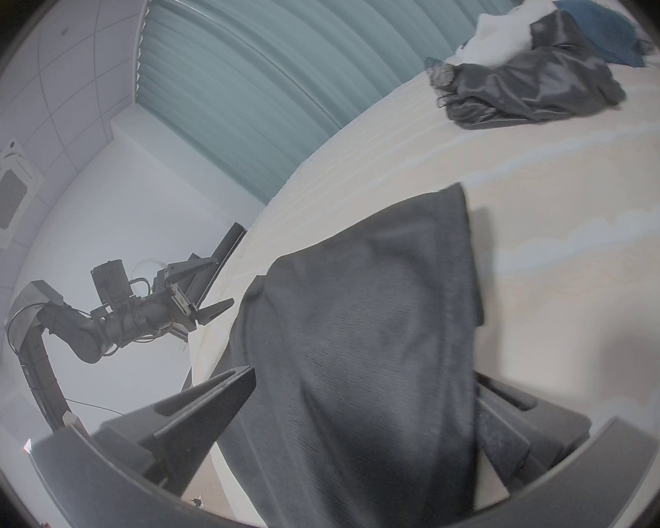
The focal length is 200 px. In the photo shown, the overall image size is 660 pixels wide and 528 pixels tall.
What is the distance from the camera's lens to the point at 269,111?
143.9 cm

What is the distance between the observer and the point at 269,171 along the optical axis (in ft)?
6.830

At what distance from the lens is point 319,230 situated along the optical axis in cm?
27.7

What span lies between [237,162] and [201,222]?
3.162 feet

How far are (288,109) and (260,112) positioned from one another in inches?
11.84

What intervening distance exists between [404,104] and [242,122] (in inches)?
73.17

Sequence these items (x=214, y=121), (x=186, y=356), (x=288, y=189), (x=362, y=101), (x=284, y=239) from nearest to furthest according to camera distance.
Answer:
1. (x=284, y=239)
2. (x=288, y=189)
3. (x=362, y=101)
4. (x=214, y=121)
5. (x=186, y=356)

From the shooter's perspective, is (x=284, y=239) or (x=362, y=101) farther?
(x=362, y=101)

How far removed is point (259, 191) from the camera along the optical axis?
2.435 metres

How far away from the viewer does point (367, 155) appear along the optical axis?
13.11 inches

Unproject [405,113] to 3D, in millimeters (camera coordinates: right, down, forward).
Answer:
(160, -329, 345)

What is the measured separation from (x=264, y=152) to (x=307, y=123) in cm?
64.6

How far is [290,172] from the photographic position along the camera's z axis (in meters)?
2.002

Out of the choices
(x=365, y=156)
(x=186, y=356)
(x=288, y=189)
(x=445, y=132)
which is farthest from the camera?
(x=186, y=356)

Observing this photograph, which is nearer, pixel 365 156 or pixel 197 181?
pixel 365 156

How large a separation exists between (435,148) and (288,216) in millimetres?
390

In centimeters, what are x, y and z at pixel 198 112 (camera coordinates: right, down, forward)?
(-143.5, -164.7, 157.8)

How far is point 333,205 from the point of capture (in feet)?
0.977

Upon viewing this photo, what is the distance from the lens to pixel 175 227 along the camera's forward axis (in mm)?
2185

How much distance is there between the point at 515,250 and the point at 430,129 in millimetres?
228

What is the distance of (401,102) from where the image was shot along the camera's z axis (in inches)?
17.75

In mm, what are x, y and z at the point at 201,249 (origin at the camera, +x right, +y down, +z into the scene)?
(-1735, -211, 2382)

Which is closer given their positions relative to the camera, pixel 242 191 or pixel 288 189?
pixel 288 189
